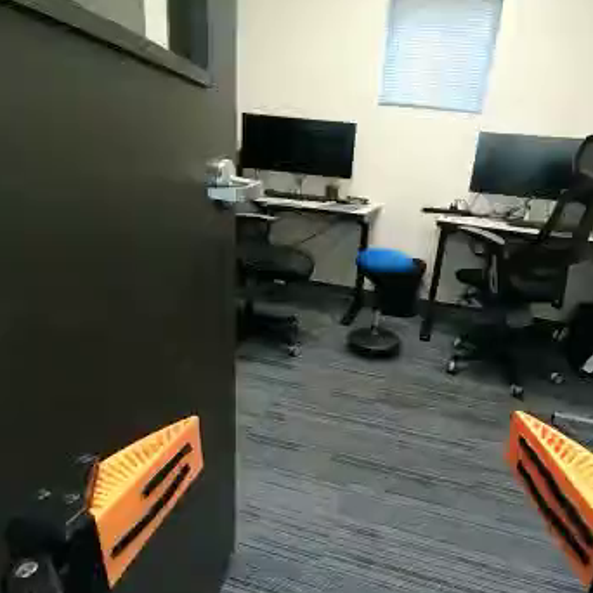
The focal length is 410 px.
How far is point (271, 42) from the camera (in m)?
2.86
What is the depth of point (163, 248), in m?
0.42
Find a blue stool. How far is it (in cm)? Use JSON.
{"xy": [401, 304], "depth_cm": 303.1}
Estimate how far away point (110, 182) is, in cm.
31.6
